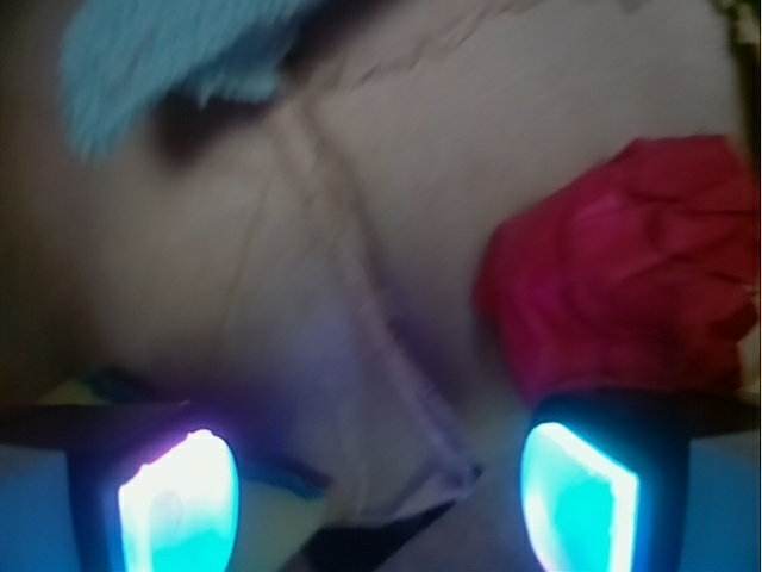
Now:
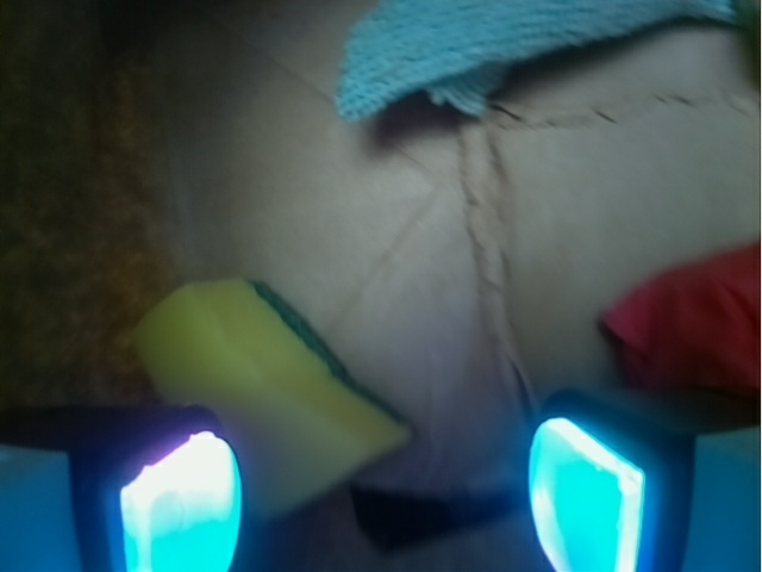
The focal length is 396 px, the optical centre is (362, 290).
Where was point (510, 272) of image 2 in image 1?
[377, 261]
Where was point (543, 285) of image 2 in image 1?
[418, 265]
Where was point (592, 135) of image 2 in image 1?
[423, 76]
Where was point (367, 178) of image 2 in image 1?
[178, 200]
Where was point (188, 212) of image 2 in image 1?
out of view
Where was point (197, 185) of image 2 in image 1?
out of view
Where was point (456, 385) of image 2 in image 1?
[358, 402]
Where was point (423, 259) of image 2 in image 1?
[276, 276]
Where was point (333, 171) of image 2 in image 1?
[135, 203]
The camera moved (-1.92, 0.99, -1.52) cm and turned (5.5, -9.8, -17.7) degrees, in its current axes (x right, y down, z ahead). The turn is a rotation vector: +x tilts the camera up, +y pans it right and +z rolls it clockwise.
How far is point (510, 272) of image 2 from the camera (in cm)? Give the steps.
In image 1: (377, 261)
Lens distortion: small
Without the rotation = (377, 261) rotated by (-5.5, 9.8, 17.7) degrees = (447, 315)
Parallax in x = 447 - 510 = -63 px
Pixels from centre = 447 - 362 = 85 px
Depth = (focal length · move right - pixels from centre · move ahead) / parallax = (396 · (-1.92) - 85 · (-1.52)) / (-63) = (-760.32 - (-129.2)) / (-63) = -631.12 / (-63) = 10.0 cm
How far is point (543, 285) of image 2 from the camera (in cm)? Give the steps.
In image 1: (418, 265)
Lens distortion: small
Without the rotation = (418, 265) rotated by (-5.5, 9.8, 17.7) degrees = (488, 332)
Parallax in x = 488 - 543 = -55 px
Pixels from centre = 488 - 362 = 126 px
Depth = (focal length · move right - pixels from centre · move ahead) / parallax = (396 · (-1.92) - 126 · (-1.52)) / (-55) = (-760.32 - (-191.52)) / (-55) = -568.8 / (-55) = 10.3 cm
